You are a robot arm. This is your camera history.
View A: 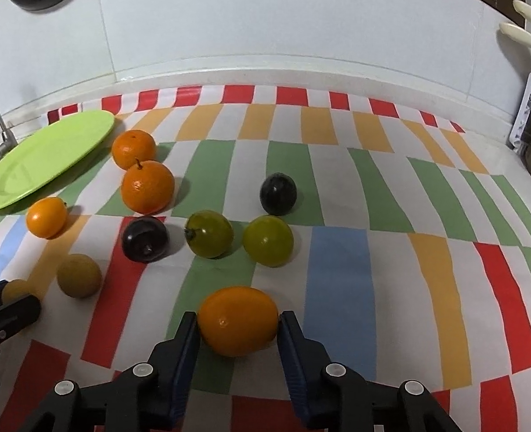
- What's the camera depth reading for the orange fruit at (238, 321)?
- 100 mm
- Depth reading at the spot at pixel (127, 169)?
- 219 mm
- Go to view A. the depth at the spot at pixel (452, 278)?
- 148 mm
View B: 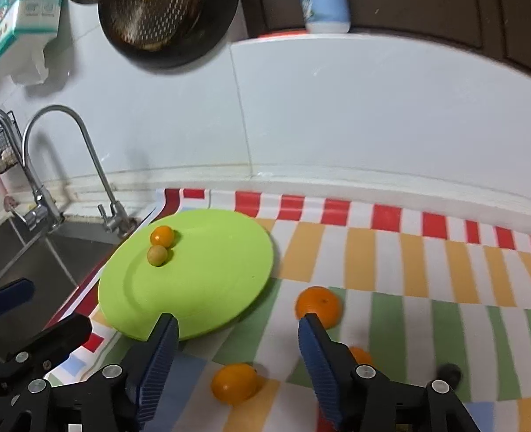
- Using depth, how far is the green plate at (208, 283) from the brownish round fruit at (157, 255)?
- 79 mm
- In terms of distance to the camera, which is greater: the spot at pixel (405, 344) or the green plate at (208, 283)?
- the green plate at (208, 283)
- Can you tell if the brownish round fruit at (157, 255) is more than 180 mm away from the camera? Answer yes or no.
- yes
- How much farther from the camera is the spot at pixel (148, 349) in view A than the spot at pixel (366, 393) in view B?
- 53 mm
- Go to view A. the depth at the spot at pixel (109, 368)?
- 104 mm
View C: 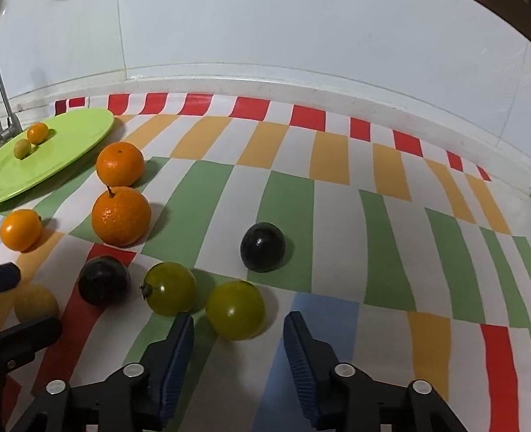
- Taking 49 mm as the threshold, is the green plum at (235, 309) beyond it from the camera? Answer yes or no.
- yes
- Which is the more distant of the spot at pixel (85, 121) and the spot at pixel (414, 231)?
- the spot at pixel (85, 121)
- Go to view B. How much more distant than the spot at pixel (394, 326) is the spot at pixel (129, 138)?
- 212 mm
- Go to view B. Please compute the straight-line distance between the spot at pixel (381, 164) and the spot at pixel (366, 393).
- 338 mm
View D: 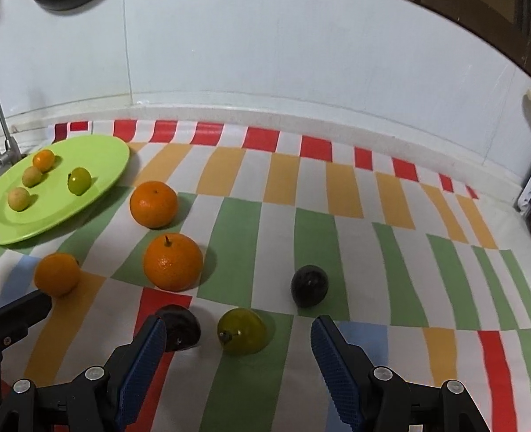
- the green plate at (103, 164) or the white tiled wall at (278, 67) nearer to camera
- the green plate
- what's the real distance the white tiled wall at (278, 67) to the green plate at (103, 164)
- 252 mm
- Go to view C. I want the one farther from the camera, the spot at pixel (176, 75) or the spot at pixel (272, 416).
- the spot at pixel (176, 75)
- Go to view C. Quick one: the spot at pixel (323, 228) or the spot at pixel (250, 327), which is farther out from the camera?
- the spot at pixel (323, 228)
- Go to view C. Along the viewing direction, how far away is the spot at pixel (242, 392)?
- 103 mm
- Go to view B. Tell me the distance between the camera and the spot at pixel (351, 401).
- 63 mm
